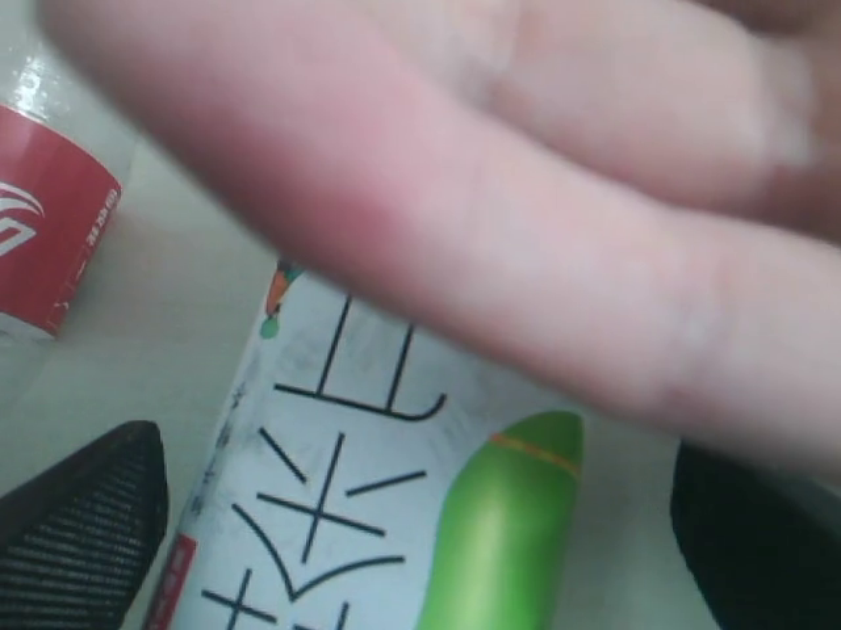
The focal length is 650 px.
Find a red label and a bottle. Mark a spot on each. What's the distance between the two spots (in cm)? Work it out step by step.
Red label: pixel (59, 196), depth ≈ 16.6 cm
Bottle: pixel (66, 145), depth ≈ 16.7 cm
Difference across the image ≈ 1.3 cm
Depth difference = 16.7 - 16.6 = 0.1 cm
Distance = √(difference across the image² + depth difference²) = √(1.3² + 0.1²) = 1.3 cm
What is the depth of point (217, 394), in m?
0.173
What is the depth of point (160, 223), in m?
0.199
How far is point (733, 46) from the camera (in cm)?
6.7
